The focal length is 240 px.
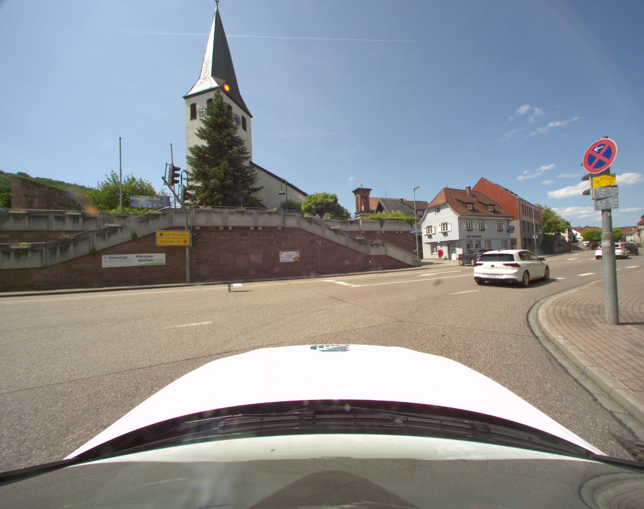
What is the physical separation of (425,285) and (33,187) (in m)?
32.2

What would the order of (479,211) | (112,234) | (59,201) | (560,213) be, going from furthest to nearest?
(560,213) → (479,211) → (59,201) → (112,234)

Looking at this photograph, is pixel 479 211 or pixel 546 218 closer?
pixel 479 211

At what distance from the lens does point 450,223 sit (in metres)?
32.0

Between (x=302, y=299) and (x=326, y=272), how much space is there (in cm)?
1333

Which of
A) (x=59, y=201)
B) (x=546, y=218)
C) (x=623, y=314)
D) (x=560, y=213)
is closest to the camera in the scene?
(x=623, y=314)

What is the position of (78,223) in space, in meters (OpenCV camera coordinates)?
(-17.72, -2.10, 17.23)

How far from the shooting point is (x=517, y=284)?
9140 millimetres

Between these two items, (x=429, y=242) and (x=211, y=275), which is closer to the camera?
(x=211, y=275)

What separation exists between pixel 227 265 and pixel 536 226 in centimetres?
4563

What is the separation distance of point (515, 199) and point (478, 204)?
11432 mm

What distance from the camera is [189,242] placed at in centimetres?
1691

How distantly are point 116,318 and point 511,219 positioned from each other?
50.5 m

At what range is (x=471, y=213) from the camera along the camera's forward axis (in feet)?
102

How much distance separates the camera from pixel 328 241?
21.7 meters

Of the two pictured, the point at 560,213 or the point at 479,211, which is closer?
the point at 479,211

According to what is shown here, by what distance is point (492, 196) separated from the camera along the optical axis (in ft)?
140

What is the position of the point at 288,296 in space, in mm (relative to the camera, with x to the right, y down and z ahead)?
(-1436, 1578, 8973)

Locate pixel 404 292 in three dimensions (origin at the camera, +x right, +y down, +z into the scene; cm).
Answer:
(292, 144, 898)

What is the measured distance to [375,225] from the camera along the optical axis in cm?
2631

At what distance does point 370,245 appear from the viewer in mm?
23161

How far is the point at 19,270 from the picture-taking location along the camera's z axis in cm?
1419

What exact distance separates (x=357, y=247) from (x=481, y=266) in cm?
1330
